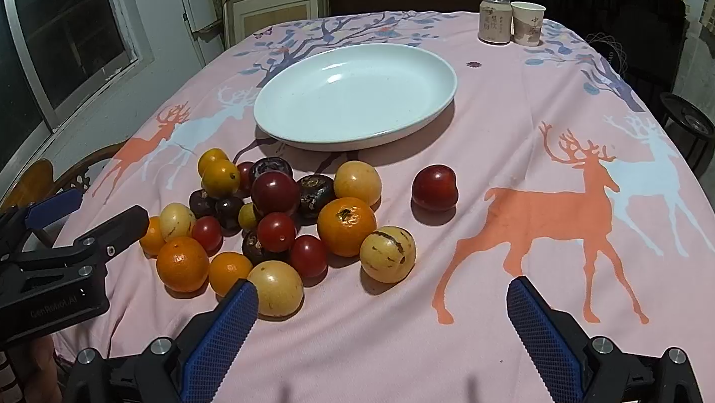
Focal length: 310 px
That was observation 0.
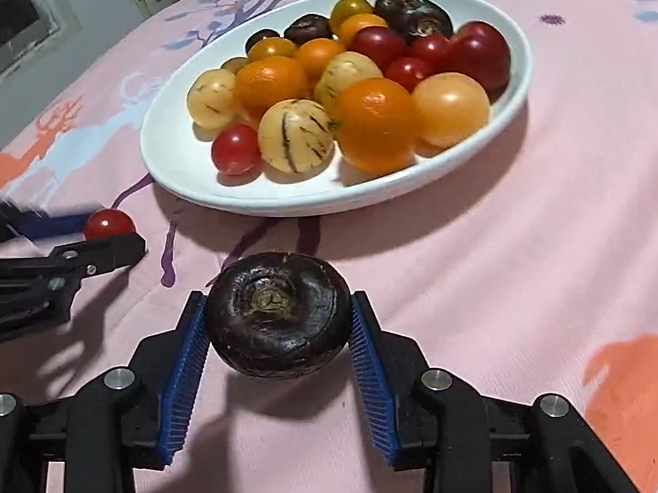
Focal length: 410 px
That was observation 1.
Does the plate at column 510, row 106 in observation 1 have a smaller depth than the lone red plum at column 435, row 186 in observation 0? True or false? true
